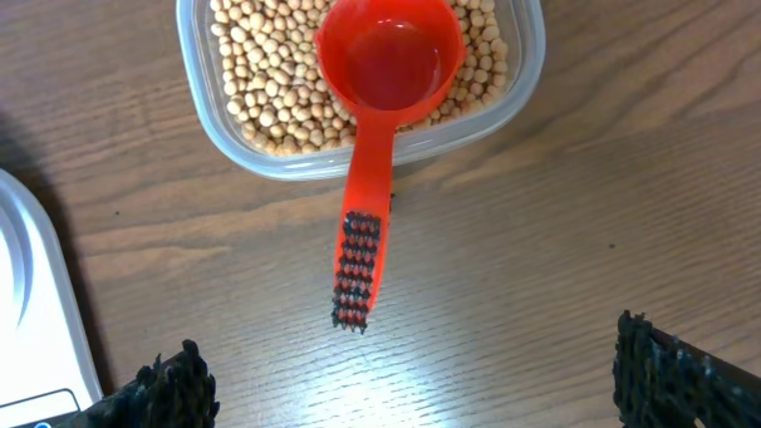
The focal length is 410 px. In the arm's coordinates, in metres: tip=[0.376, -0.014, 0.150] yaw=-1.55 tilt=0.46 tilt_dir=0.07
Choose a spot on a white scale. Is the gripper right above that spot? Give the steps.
White scale: pixel (48, 377)
Going straight down, the gripper lands at: (404, 288)
Offset right in the picture: about -0.211 m
Offset up in the picture: about -0.053 m
Picture right, in the arm's axes = (cos(yaw), sin(yaw)) = (cos(-1.55), sin(-1.55)) = (0.021, -1.000)
Picture up, in the arm's axes = (-sin(yaw), cos(yaw)) = (1.000, 0.021)
Move = offset right * picture right + offset up * picture up = -0.211 * (0.021, -1.000) + (-0.053) * (1.000, 0.021) = (-0.057, 0.210) m
Target = tip + move = (0.376, -0.014) + (-0.057, 0.210) = (0.319, 0.196) m
Length of the move = sqrt((-0.057)^2 + 0.210^2) = 0.218 m
Lined up (within 0.02 m)? 0.218 >= 0.02, so no
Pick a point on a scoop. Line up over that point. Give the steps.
Scoop: pixel (389, 42)
Going straight down, the gripper lands at: (404, 288)
Offset right in the picture: about -0.008 m
Offset up in the picture: about 0.130 m
Picture right, in the arm's axes = (cos(yaw), sin(yaw)) = (cos(-1.55), sin(-1.55)) = (0.021, -1.000)
Picture up, in the arm's axes = (-sin(yaw), cos(yaw)) = (1.000, 0.021)
Move = offset right * picture right + offset up * picture up = -0.008 * (0.021, -1.000) + 0.130 * (1.000, 0.021) = (0.130, 0.011) m
Target = tip + move = (0.376, -0.014) + (0.130, 0.011) = (0.506, -0.003) m
Length of the move = sqrt(0.130^2 + 0.011^2) = 0.130 m
Lined up before the move (within 0.02 m)? 0.130 >= 0.02, so no
